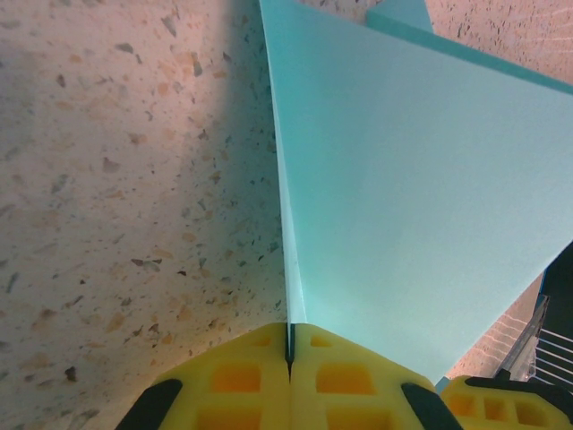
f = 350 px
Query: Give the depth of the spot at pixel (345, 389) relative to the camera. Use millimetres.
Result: Roughly 71 millimetres
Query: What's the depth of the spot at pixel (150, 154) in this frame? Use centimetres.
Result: Roughly 7.1 centimetres
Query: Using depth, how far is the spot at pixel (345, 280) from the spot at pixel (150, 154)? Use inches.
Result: Roughly 3.1 inches
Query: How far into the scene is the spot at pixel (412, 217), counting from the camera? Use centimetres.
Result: Roughly 12.4 centimetres
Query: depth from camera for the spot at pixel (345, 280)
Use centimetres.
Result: Roughly 12.4 centimetres
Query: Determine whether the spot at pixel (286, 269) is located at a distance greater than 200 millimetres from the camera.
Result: No
